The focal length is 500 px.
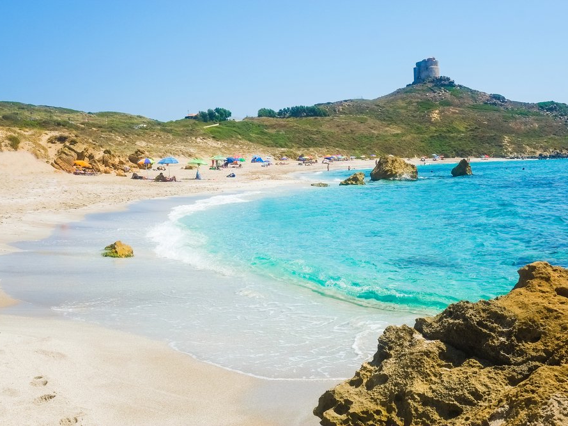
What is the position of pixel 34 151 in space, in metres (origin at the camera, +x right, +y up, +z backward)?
(-17.91, 4.40, -35.87)

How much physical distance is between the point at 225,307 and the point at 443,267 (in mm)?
5761

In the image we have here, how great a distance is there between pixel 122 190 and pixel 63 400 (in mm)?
25902

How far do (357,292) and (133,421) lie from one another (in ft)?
19.2

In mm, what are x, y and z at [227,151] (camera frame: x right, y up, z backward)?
(-7775, 8489, -68811)

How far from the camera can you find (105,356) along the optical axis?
231 inches

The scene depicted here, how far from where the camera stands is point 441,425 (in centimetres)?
332

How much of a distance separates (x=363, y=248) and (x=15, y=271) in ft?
28.4

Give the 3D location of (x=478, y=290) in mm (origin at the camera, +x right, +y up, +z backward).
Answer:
(3802, -1521, -9624)

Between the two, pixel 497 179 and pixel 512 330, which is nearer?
pixel 512 330

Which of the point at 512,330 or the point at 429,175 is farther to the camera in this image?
the point at 429,175

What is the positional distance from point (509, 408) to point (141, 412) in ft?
10.2

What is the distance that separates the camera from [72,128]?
2088 inches

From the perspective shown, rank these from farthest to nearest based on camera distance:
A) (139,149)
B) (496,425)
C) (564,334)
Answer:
(139,149)
(564,334)
(496,425)

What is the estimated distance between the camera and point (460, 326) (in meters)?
3.91

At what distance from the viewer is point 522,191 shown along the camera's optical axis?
34039mm

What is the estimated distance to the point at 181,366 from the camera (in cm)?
569

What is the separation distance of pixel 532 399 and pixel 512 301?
4.16 ft

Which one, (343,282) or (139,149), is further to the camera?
(139,149)

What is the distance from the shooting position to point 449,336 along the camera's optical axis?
3.98 metres

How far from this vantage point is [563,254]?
1275 centimetres

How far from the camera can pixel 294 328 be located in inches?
286

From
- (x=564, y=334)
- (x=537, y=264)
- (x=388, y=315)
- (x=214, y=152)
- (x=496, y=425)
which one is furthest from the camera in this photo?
(x=214, y=152)
